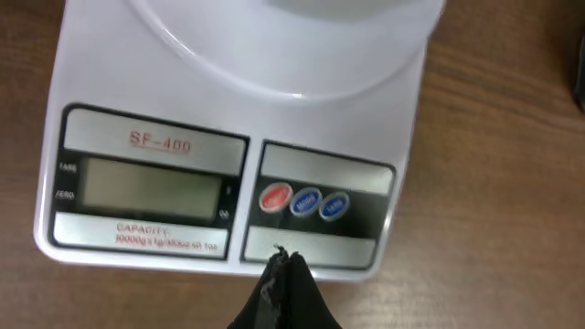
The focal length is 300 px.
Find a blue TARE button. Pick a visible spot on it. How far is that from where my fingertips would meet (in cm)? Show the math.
Where the fingertips would meet: pixel (289, 270), depth ≈ 9.5 cm
Blue TARE button: pixel (305, 202), depth ≈ 13.7 cm
Ahead = object depth − fingertip depth = 13.7 − 9.5 = 4.2 cm
Right of the fingertips ≈ 0.7 cm
Down from the fingertips ≈ -1.7 cm
Distance = √(ahead² + right² + down²) = √(4.2² + 0.7² + (-1.7)²) = 4.6 cm
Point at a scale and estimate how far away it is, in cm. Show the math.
Location: (230, 113)
Edge pixels: (46, 119), (410, 142)
Span in pixels = √((410 − 46)² + (142 − 119)²) = 365 px
True span ≈ 15.3 cm
Distance from the camera = focal length × true span ÷ span in pixels = 300 × 15.3 ÷ 365 = 12.6 cm
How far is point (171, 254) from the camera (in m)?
0.124
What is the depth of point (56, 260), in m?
0.126
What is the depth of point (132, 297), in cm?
13.4
